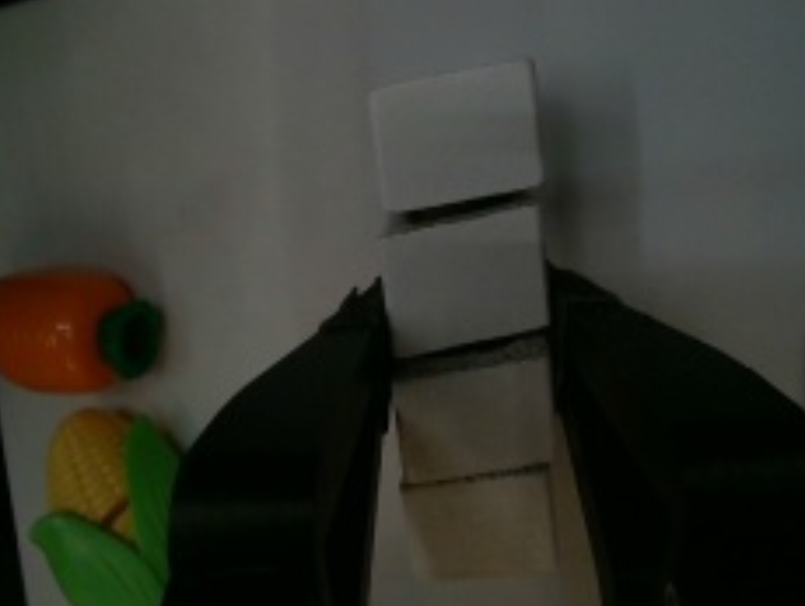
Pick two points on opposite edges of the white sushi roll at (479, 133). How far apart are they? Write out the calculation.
Physical size ≈ 3.2 cm
Edge pixels: (376, 152), (538, 123)
Apparent size = √((538 − 376)² + (152 − 123)²) = 165 px
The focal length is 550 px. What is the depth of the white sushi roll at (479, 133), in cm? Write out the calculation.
Depth = focal length × physical size / apparent size = 550 × 3.2 / 165 = 10.7 cm
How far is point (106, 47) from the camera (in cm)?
20.2
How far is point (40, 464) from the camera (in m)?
0.241
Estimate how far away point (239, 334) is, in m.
0.196
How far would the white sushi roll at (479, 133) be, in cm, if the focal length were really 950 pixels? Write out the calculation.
Depth = focal length × physical size / apparent size = 950 × 3.2 / 165 = 18.4 cm
